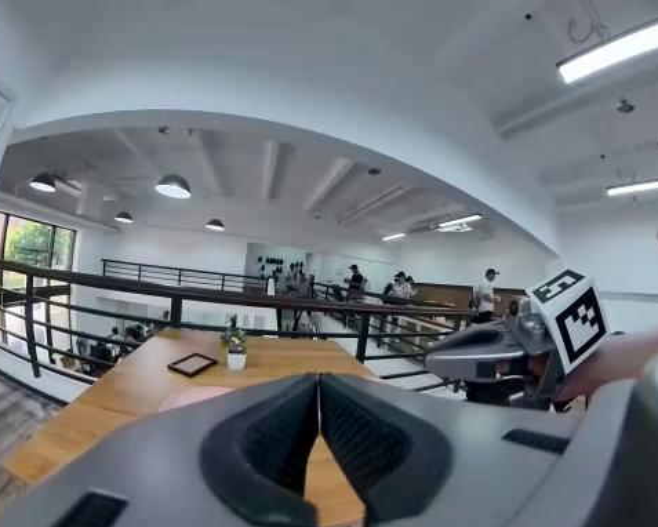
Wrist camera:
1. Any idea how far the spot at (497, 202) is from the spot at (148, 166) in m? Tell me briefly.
About 6.16 m.
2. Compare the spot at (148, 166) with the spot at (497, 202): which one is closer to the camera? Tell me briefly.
I'd say the spot at (497, 202).
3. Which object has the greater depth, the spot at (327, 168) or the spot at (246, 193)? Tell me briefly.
The spot at (246, 193), it's more distant.
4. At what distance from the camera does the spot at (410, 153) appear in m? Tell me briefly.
1.61 m from the camera.
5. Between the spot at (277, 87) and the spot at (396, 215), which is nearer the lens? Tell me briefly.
The spot at (277, 87) is closer to the camera.
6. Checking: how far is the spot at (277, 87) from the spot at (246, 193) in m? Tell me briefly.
That's roughly 4.68 m.
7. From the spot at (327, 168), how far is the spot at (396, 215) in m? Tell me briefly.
It comes to 2.55 m.
